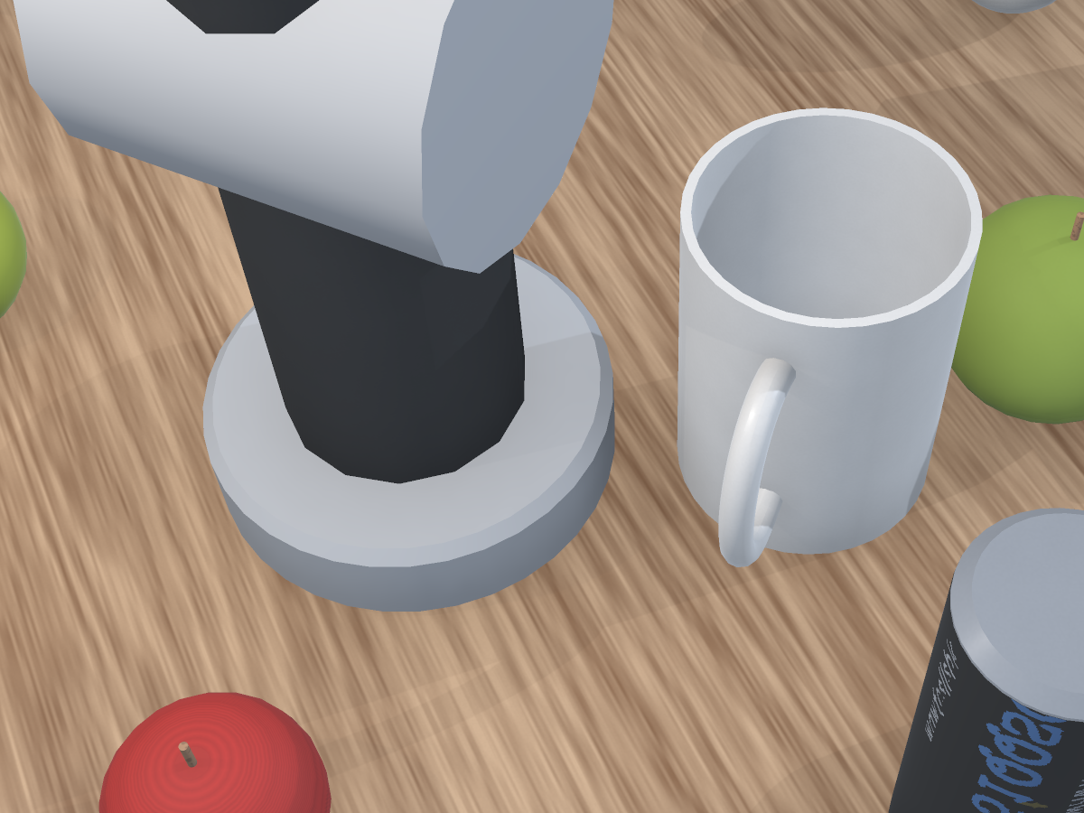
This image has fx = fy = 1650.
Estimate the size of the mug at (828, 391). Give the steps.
Physical size ≈ 13.9 cm
Edges: (826, 552), (832, 109)
Size in pixels = √((832 - 826)² + (552 - 109)²) = 443 px
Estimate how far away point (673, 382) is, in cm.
56.8
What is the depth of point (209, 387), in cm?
53.7
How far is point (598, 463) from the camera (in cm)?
52.1
